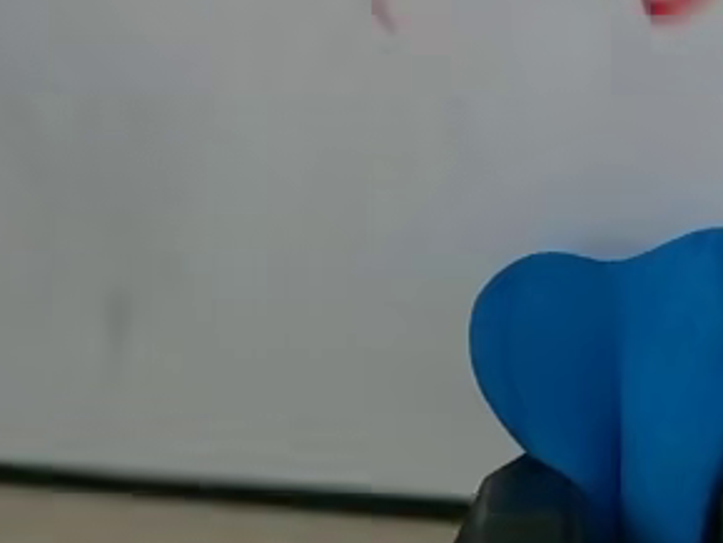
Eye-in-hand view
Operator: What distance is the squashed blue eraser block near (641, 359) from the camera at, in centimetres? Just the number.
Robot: 8.8
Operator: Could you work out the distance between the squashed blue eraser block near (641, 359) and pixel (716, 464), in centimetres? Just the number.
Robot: 1.3
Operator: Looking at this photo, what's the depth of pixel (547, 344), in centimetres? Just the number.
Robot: 9.1
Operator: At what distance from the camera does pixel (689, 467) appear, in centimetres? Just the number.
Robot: 8.0
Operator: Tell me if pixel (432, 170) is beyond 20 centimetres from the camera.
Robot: nope
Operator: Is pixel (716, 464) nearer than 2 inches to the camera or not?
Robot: nope
